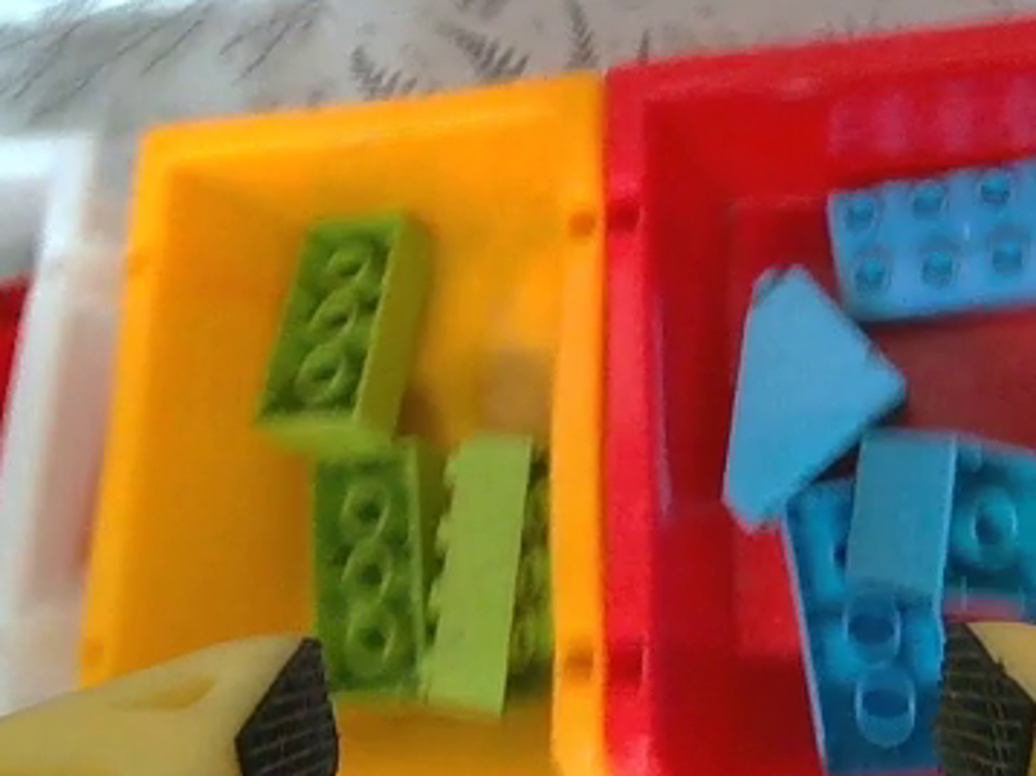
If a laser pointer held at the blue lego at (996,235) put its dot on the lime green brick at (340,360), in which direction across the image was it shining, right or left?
left

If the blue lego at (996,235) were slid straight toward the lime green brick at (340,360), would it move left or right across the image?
left

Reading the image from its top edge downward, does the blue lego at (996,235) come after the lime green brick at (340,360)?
no

